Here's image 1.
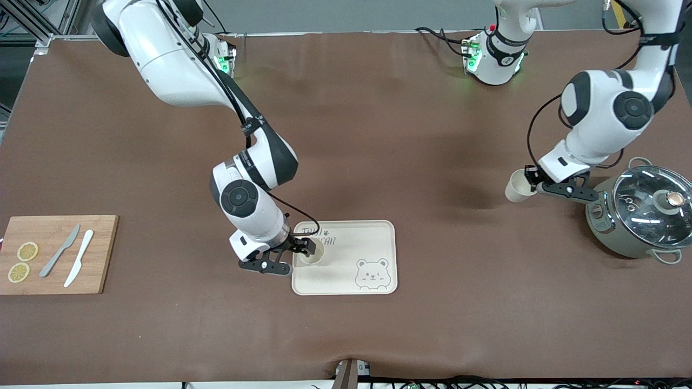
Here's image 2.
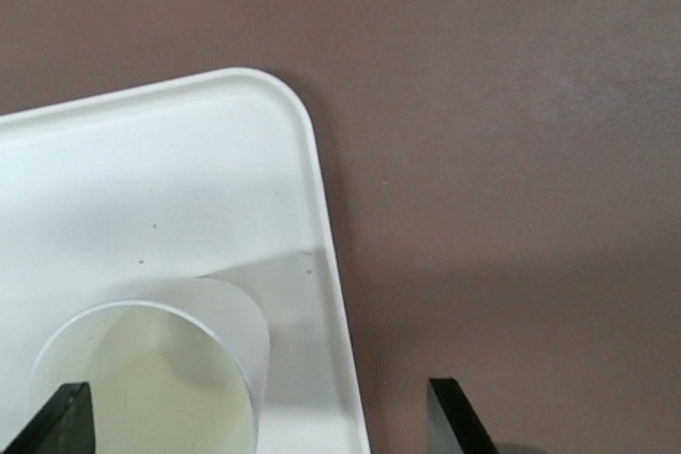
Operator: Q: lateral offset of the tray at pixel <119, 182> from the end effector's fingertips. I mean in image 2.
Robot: 7 cm left, approximately.
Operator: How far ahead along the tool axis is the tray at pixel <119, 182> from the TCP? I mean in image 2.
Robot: The tray at pixel <119, 182>: 10 cm.
